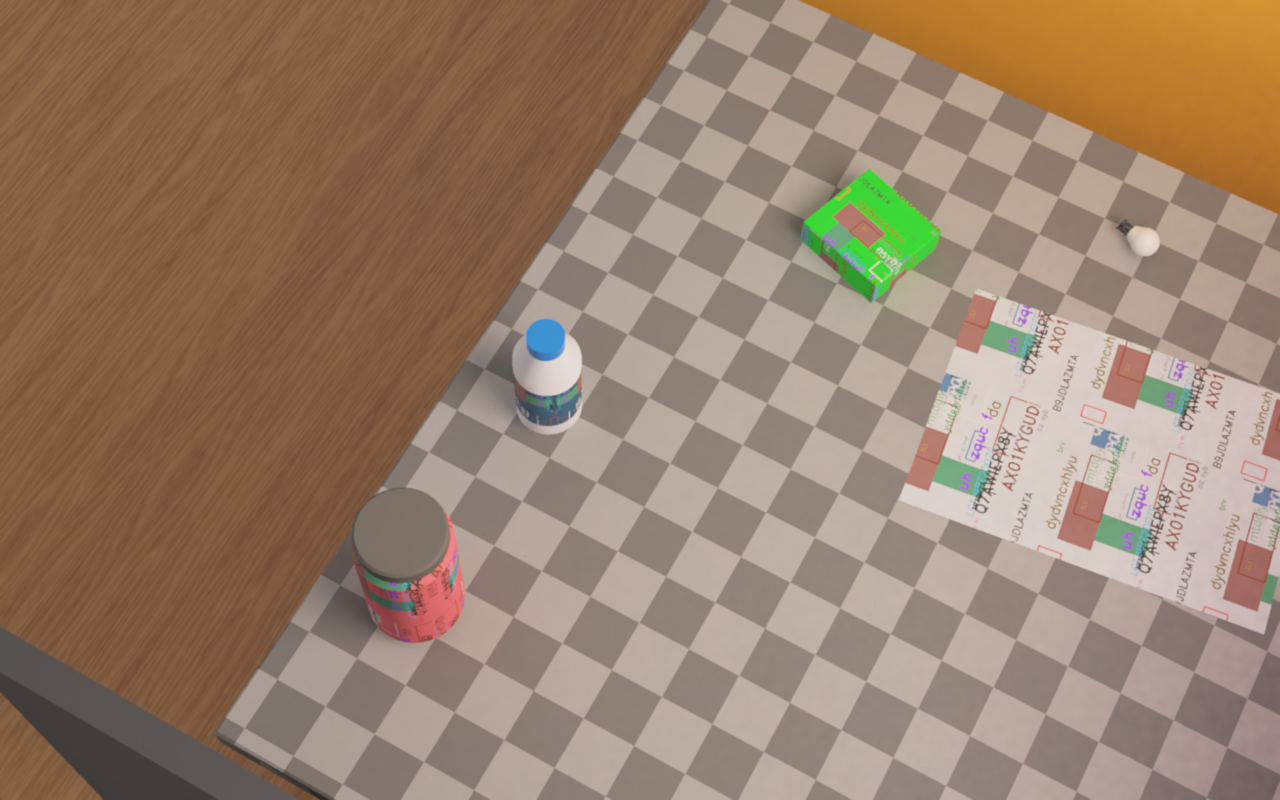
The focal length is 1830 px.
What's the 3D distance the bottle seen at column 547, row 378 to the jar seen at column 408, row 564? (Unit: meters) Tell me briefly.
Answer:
It comes to 0.20 meters.
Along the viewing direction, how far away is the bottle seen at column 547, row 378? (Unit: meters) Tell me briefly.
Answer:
About 1.39 meters from the camera.
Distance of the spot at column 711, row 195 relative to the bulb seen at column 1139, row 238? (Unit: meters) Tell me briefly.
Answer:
About 0.36 meters, straight-line.
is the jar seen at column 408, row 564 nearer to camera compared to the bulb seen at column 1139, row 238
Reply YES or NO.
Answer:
YES
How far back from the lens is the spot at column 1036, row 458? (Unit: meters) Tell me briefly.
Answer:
Estimated at 1.47 meters.
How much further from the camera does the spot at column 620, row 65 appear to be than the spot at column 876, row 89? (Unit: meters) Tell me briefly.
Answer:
Approximately 1.08 meters.
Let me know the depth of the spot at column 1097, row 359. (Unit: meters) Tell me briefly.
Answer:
Roughly 1.51 meters.
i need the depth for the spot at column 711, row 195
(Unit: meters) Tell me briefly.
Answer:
Around 1.58 meters.
